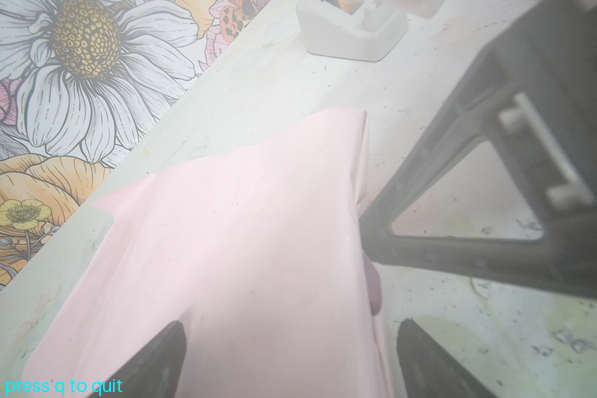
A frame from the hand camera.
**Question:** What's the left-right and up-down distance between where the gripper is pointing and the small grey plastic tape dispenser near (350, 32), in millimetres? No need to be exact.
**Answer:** Right: 62 mm, up: 124 mm.

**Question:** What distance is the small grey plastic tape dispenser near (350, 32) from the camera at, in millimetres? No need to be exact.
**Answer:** 237 mm.

